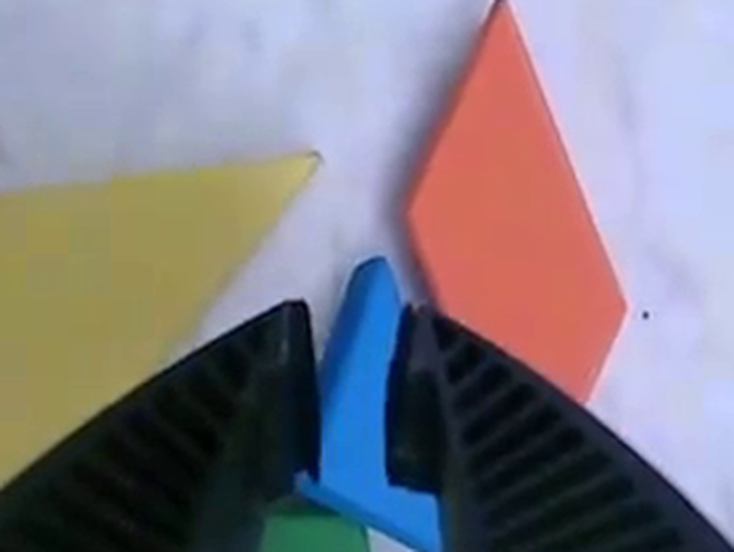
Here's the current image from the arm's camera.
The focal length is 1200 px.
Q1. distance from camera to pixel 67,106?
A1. That's 185 mm.

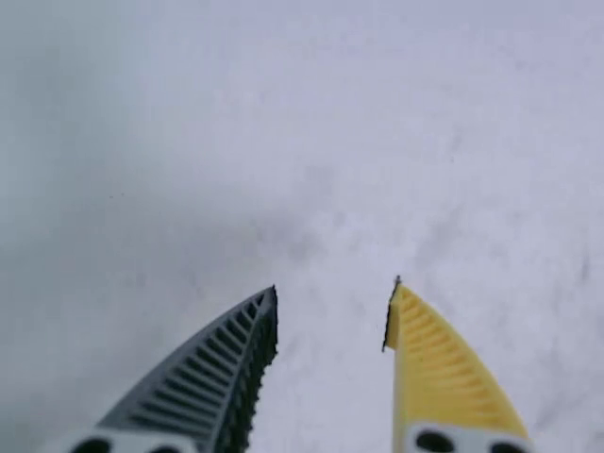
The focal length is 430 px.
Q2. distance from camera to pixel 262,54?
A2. That's 170 mm.

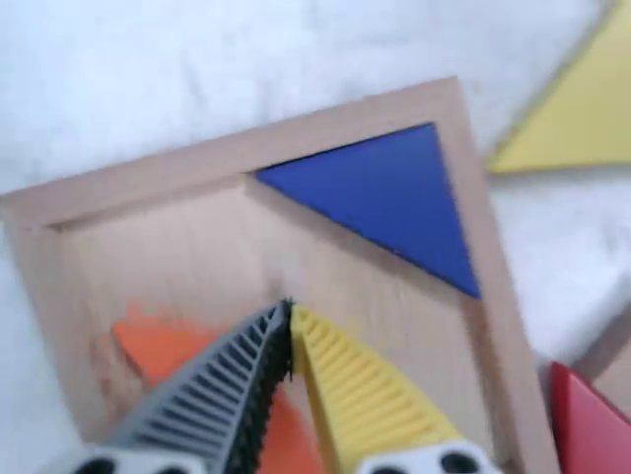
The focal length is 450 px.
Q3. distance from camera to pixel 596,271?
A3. That's 117 mm.

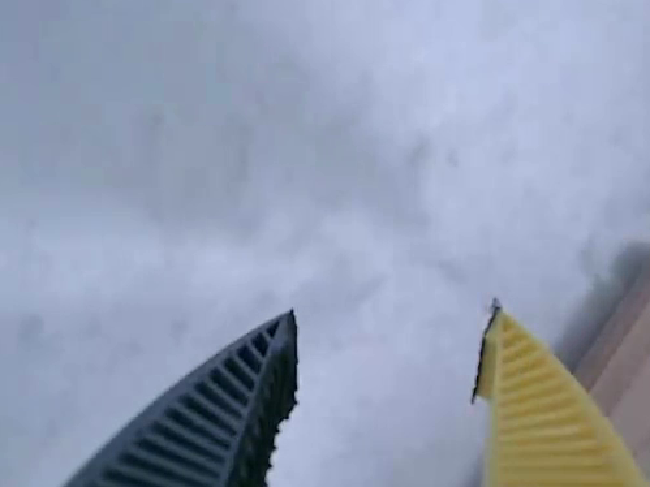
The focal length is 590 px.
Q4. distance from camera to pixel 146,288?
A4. That's 140 mm.

